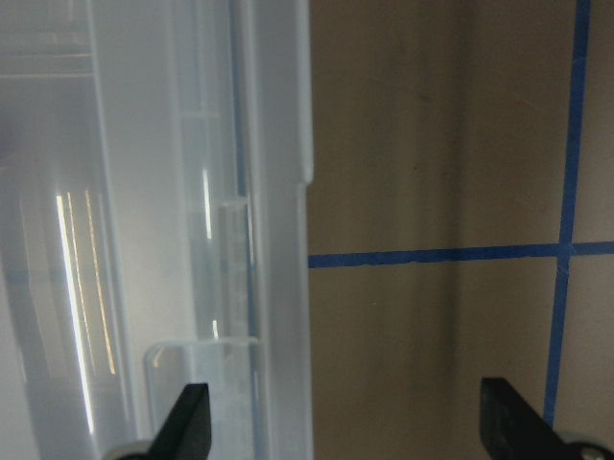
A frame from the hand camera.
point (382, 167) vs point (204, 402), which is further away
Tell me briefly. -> Between point (204, 402) and point (382, 167), the one that lies farther from the camera is point (382, 167).
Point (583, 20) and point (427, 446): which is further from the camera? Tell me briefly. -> Comparing point (427, 446) and point (583, 20), the more distant object is point (427, 446).
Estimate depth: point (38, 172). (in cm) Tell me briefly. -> Relative to the camera, point (38, 172) sits at a depth of 30.4 centimetres.
